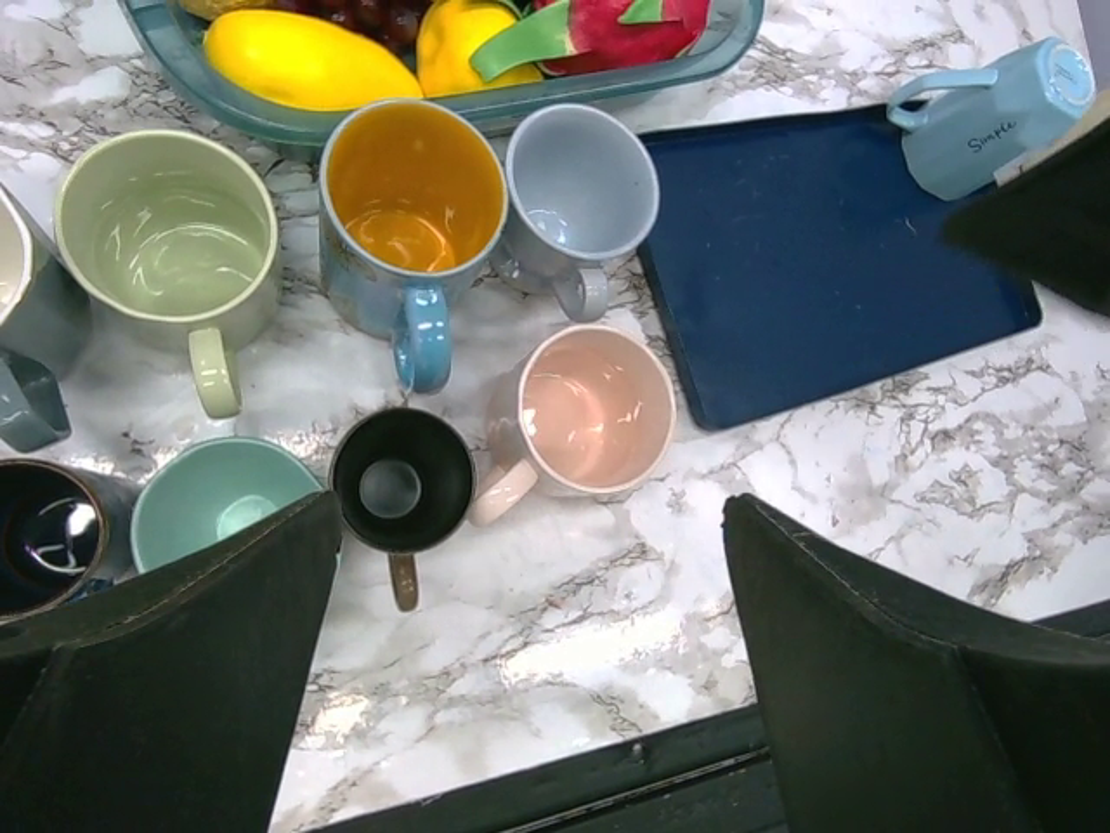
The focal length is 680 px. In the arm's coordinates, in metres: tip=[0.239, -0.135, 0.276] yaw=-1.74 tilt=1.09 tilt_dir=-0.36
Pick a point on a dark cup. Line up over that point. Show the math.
Dark cup: at (403, 467)
Going straight down, the gripper lands at: (413, 533)
Error right in the picture ≈ 0.001 m
Error up in the picture ≈ 0.039 m
Picture right, in the arm's axes = (cos(yaw), sin(yaw)) = (cos(-1.74), sin(-1.74)) = (-0.168, -0.986)
Picture up, in the arm's axes = (-sin(yaw), cos(yaw)) = (0.986, -0.168)
Move = error right * picture right + error up * picture up = 0.001 * (-0.168, -0.986) + 0.039 * (0.986, -0.168) = (0.038, -0.008) m
Goal = tip + move = (0.239, -0.135) + (0.038, -0.008) = (0.277, -0.143) m
Distance to move = sqrt(0.038^2 + (-0.008)^2) = 0.039 m
Lined up already (within 0.02 m)? 0.039 >= 0.02, so no
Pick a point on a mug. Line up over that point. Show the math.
Mug: at (413, 203)
Going straight down, the gripper lands at: (413, 533)
Error right in the picture ≈ -0.003 m
Error up in the picture ≈ 0.190 m
Picture right, in the arm's axes = (cos(yaw), sin(yaw)) = (cos(-1.74), sin(-1.74)) = (-0.168, -0.986)
Picture up, in the arm's axes = (-sin(yaw), cos(yaw)) = (0.986, -0.168)
Move = error right * picture right + error up * picture up = -0.003 * (-0.168, -0.986) + 0.190 * (0.986, -0.168) = (0.188, -0.029) m
Goal = tip + move = (0.239, -0.135) + (0.188, -0.029) = (0.427, -0.164) m
Distance to move = sqrt(0.188^2 + (-0.029)^2) = 0.190 m
Lined up already (within 0.02 m)? 0.190 >= 0.02, so no
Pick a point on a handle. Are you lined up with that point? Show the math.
Handle: at (503, 490)
Going straight down, the gripper lands at: (413, 533)
Error right in the picture ≈ 0.041 m
Error up in the picture ≈ 0.020 m
Picture right, in the arm's axes = (cos(yaw), sin(yaw)) = (cos(-1.74), sin(-1.74)) = (-0.168, -0.986)
Picture up, in the arm's axes = (-sin(yaw), cos(yaw)) = (0.986, -0.168)
Move = error right * picture right + error up * picture up = 0.041 * (-0.168, -0.986) + 0.020 * (0.986, -0.168) = (0.013, -0.044) m
Goal = tip + move = (0.239, -0.135) + (0.013, -0.044) = (0.252, -0.179) m
Distance to move = sqrt(0.013^2 + (-0.044)^2) = 0.046 m
Lined up (within 0.02 m)? 0.046 >= 0.02, so no
